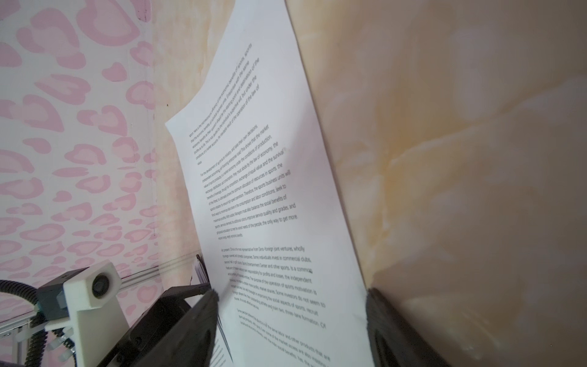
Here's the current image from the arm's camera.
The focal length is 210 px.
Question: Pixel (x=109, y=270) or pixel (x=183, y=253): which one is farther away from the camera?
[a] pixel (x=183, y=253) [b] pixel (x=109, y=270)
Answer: a

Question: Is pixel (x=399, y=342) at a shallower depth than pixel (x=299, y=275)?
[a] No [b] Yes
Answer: b

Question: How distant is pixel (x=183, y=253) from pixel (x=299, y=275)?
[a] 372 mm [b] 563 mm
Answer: a

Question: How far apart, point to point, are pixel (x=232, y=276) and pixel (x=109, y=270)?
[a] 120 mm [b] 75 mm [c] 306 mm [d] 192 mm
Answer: a

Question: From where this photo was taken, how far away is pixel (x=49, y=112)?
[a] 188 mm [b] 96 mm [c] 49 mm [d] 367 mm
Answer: d

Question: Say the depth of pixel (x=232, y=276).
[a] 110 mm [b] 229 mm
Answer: b

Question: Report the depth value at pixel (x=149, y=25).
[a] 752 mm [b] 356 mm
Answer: b

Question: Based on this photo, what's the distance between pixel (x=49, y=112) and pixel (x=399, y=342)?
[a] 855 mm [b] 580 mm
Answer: b

